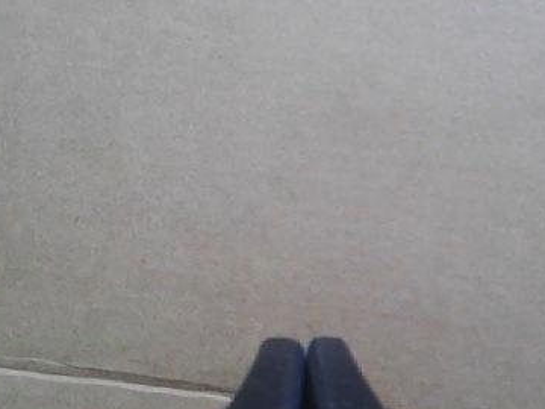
Looking at this photo, what's the depth of the spot at (77, 182)?
Answer:
23.4 cm
What is the distance between the camera and the spot at (417, 308)?
Answer:
22.1 cm
Give me the depth of the spot at (165, 335).
Answer:
21.9 cm
how far away is the spot at (112, 168) from the camera in this shot
Answer:
23.5 cm
Please tell me the depth of the spot at (202, 188) as seen from the camera.
Answer:
23.3 cm
What's the z-distance of the spot at (223, 177) from the camera?
Answer:
23.4 cm
The spot at (507, 385) — depth?
Answer:
21.3 cm
